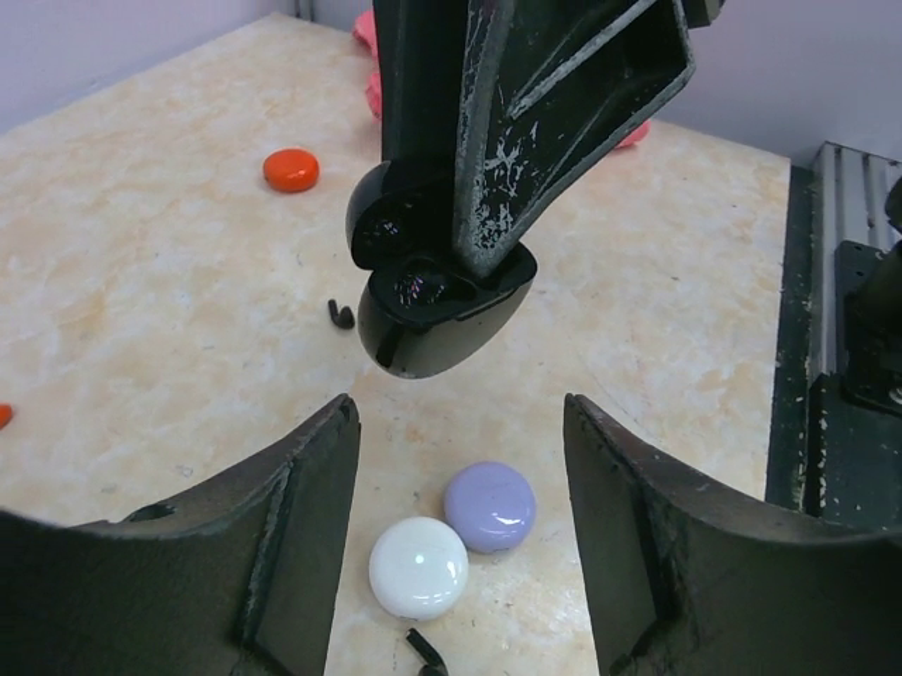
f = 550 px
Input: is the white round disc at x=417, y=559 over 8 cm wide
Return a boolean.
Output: false
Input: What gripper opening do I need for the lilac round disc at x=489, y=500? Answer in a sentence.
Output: The width across the lilac round disc at x=489, y=500 works out to 4.8 cm.
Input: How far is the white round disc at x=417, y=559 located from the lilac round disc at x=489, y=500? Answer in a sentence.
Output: The distance separating the white round disc at x=417, y=559 and the lilac round disc at x=489, y=500 is roughly 4.9 cm.
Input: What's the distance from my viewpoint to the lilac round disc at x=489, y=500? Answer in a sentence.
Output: Relative to the camera, the lilac round disc at x=489, y=500 sits at a depth of 29.1 cm.
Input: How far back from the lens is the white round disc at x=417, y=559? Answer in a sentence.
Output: Looking through the camera, the white round disc at x=417, y=559 is about 26.7 cm away.
